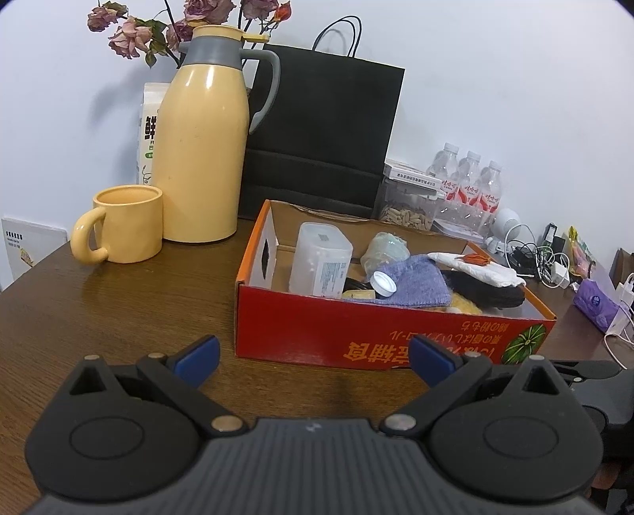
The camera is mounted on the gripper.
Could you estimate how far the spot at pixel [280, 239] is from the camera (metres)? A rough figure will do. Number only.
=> 0.43
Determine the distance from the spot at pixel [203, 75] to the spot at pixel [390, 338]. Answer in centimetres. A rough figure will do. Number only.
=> 38
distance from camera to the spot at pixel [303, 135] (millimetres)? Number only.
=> 481
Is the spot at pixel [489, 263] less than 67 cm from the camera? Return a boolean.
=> True
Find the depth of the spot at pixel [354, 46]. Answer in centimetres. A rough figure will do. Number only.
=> 49
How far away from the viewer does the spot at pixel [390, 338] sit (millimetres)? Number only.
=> 225
